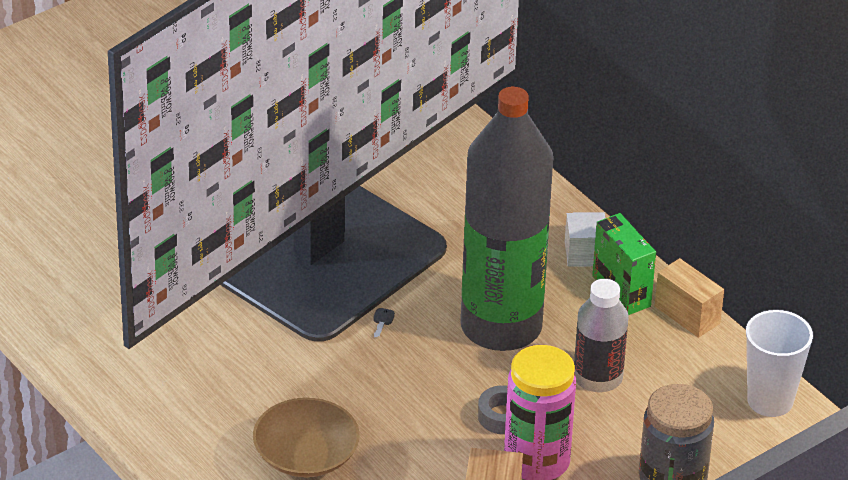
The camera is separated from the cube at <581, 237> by 345cm.
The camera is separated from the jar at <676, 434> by 315cm.
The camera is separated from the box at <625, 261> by 338cm.
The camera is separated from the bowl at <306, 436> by 327cm.
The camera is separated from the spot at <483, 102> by 430cm.
